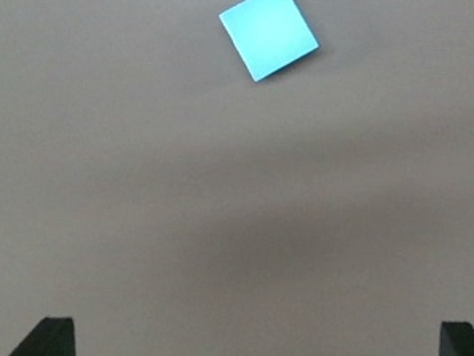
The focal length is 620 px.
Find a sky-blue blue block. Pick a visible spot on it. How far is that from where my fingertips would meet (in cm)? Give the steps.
Where the fingertips would meet: pixel (259, 333), depth: about 16.4 cm
Sky-blue blue block: pixel (267, 27), depth: about 51.9 cm
Ahead = object depth - fingertip depth = 51.9 - 16.4 = 35.5 cm
Right of the fingertips: about -1.6 cm
Down from the fingertips: about -12.2 cm
Distance = sqrt(ahead^2 + right^2 + down^2) = sqrt(35.5^2 + (-1.6)^2 + (-12.2)^2) = 37.6 cm
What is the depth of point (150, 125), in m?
0.569
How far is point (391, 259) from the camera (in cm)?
58.7
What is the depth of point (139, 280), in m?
0.592
